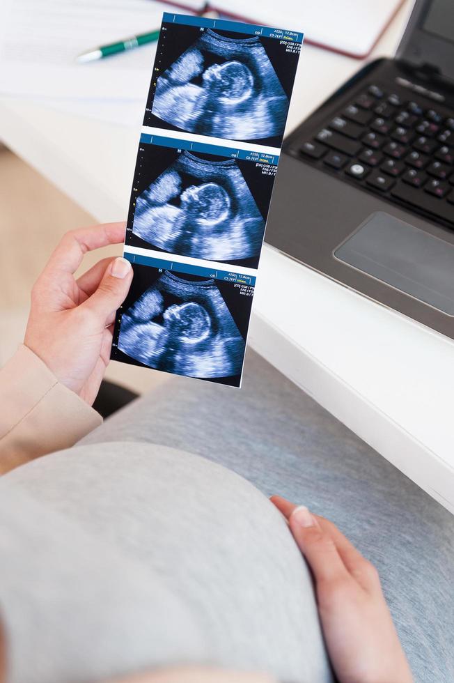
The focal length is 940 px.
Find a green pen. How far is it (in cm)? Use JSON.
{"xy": [118, 47], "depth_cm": 96.5}
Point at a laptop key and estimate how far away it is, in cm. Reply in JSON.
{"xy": [338, 142], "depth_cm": 85.2}
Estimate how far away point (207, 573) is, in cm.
54.5
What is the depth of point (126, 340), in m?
0.786
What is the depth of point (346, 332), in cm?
76.4
